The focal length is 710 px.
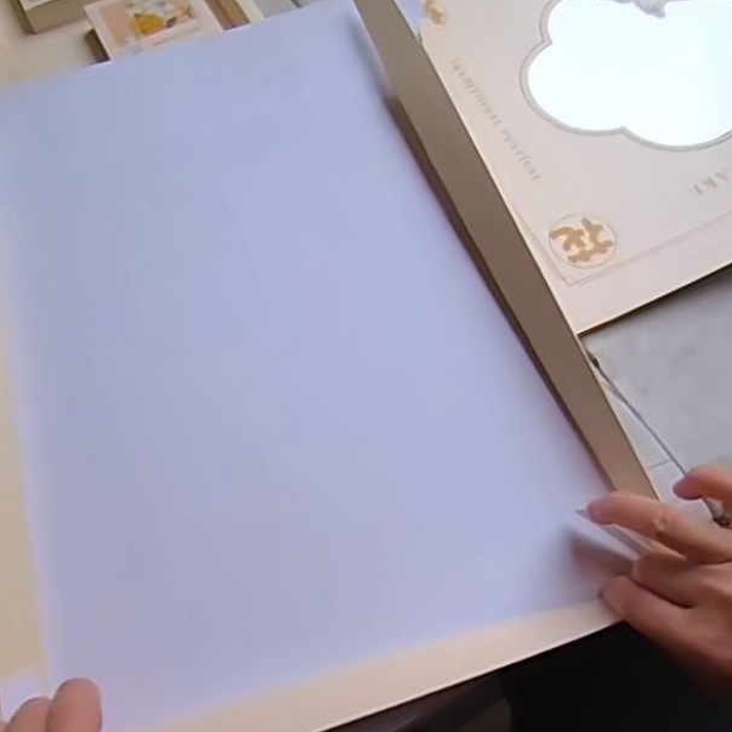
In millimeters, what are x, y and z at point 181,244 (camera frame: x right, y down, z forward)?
(-119, -78, 448)

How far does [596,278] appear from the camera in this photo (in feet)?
1.56

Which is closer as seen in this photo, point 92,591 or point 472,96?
point 92,591

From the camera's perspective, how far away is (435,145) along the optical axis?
44.2cm

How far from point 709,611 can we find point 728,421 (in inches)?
6.41

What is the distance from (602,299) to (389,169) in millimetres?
164

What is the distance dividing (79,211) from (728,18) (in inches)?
19.92

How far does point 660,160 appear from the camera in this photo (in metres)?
0.52

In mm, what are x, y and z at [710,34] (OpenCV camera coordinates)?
(264, -255, 558)

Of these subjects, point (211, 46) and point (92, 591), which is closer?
point (92, 591)

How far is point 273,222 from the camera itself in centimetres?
46.0

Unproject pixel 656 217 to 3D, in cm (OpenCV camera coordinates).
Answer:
(19.8, -10.1, 49.4)

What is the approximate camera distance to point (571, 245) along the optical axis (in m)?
0.49

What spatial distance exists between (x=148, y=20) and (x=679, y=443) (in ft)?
1.58

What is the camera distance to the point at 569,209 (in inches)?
19.75

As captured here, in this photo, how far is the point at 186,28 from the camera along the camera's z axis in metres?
0.53

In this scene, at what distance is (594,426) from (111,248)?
30.7cm

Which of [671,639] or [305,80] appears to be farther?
[305,80]

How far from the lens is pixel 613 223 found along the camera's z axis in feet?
1.61

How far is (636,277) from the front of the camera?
0.48 metres

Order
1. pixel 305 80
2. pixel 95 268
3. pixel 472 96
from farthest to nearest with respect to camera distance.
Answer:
pixel 472 96
pixel 305 80
pixel 95 268

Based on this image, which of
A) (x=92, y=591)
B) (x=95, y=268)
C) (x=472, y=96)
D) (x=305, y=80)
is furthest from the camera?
(x=472, y=96)

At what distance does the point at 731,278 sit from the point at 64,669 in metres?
0.47
